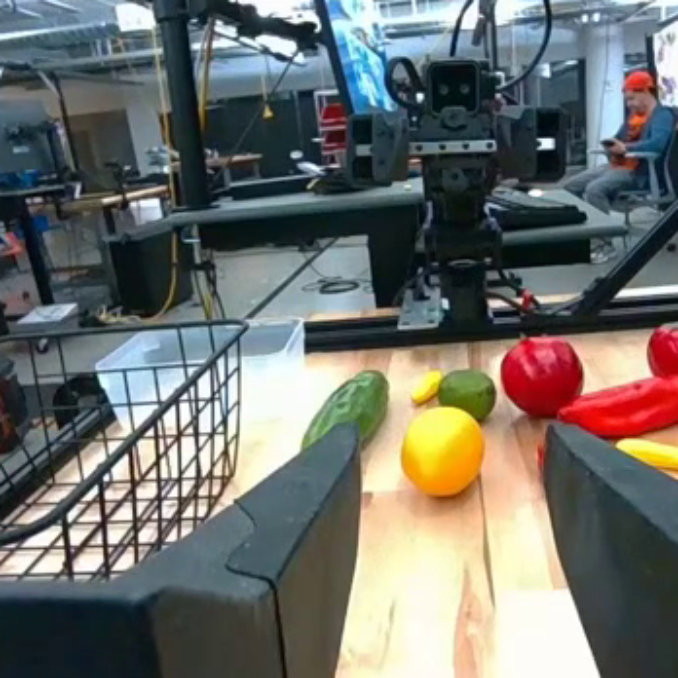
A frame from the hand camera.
### Suppose the frame were flipped horizontally; would the green cucumber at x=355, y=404 then be rightward of the green lime-like fruit at x=466, y=388?
yes

### Suppose someone at the camera is told the green lime-like fruit at x=466, y=388 is leftward of the green cucumber. Were they told the truth?
no

